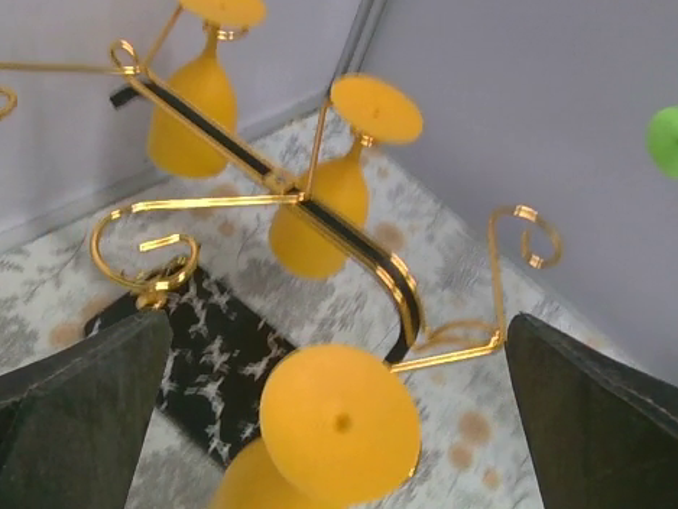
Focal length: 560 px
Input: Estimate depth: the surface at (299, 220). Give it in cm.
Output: 48.1 centimetres.
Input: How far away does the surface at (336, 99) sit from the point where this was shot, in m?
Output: 0.414 metres.
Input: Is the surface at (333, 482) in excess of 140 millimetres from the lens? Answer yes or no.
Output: Yes.
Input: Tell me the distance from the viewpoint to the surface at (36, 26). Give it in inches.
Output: 18.2 inches.
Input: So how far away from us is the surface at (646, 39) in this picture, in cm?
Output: 61.7 centimetres.
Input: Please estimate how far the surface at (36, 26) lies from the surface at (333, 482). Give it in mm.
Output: 440 millimetres.
